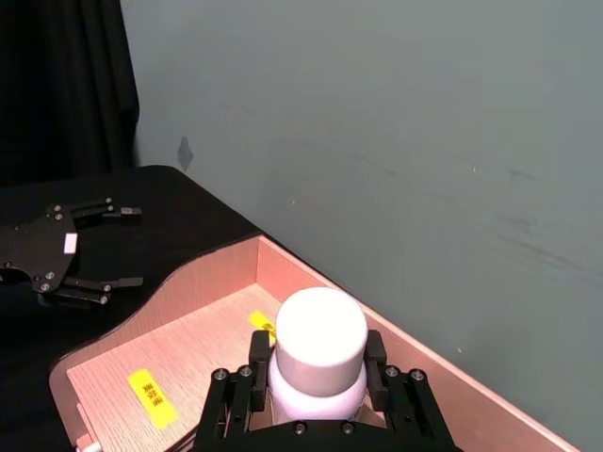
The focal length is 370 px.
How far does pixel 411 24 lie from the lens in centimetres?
35.0

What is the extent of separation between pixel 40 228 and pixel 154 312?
12.1 centimetres

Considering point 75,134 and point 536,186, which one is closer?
point 536,186

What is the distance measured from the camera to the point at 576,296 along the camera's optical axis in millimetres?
311

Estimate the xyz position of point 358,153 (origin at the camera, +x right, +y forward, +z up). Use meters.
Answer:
(0.071, 0.442, 0.086)

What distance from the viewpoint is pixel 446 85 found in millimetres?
342

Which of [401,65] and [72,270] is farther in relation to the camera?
[401,65]

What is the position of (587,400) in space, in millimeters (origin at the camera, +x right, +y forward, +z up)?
(258, 329, -156)

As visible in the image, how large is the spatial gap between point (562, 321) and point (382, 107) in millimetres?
267

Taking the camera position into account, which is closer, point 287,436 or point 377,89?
point 287,436

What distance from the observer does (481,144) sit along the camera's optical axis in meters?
0.33

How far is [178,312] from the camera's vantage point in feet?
1.03

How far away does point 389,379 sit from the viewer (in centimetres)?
13.8

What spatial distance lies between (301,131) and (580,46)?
1.026ft

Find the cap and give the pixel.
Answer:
[320, 333]

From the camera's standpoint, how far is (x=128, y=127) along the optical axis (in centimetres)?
94.2

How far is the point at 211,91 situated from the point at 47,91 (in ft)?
1.52

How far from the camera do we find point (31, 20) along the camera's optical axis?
76.3 cm
